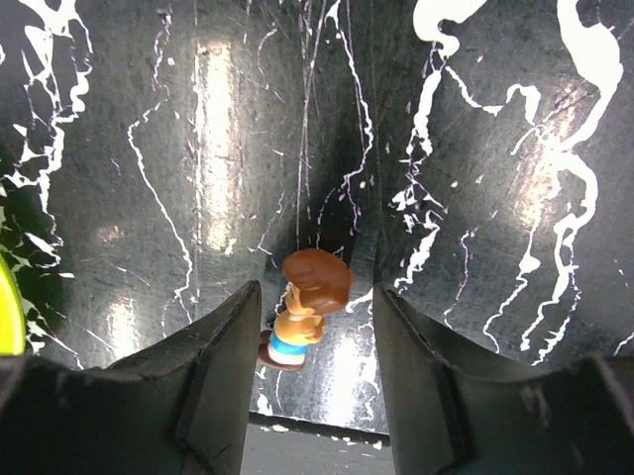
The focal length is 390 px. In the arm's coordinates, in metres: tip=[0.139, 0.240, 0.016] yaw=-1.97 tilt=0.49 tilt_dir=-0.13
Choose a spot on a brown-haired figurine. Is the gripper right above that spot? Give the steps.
Brown-haired figurine: pixel (320, 277)
Spot straight below the gripper: (316, 292)
Offset right in the image: about 0.003 m
Offset up in the image: about 0.012 m
Image right, in the arm's axes = (cos(yaw), sin(yaw)) = (cos(-1.97), sin(-1.97)) = (-0.389, -0.921)
Image up, in the arm's axes = (-sin(yaw), cos(yaw)) = (0.921, -0.389)
Move = offset right * image right + offset up * image up = 0.003 * (-0.389, -0.921) + 0.012 * (0.921, -0.389) = (0.010, -0.007) m
Target = tip + move = (0.139, 0.240) + (0.010, -0.007) = (0.149, 0.233) m
Distance to move = sqrt(0.010^2 + (-0.007)^2) = 0.012 m
Lined up (within 0.02 m)? 0.012 < 0.02, so yes
